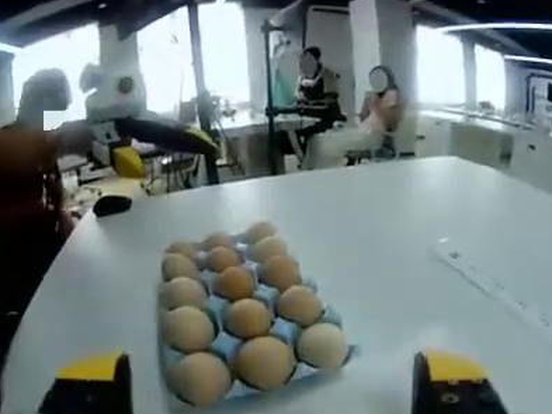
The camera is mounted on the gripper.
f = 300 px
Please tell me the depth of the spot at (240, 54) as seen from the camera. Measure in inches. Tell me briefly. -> The distance between the lens and the spot at (240, 54) is 155.1 inches.
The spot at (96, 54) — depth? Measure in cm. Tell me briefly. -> The spot at (96, 54) has a depth from the camera of 328.6 centimetres.
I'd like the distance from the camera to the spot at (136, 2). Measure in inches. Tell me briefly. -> The spot at (136, 2) lies at roughly 27.5 inches from the camera.
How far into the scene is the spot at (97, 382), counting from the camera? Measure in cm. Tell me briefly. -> Relative to the camera, the spot at (97, 382) sits at a depth of 7.1 centimetres.
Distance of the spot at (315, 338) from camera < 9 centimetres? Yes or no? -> No.
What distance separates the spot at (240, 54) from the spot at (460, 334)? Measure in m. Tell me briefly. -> The distance separating the spot at (240, 54) and the spot at (460, 334) is roughly 4.471 metres.
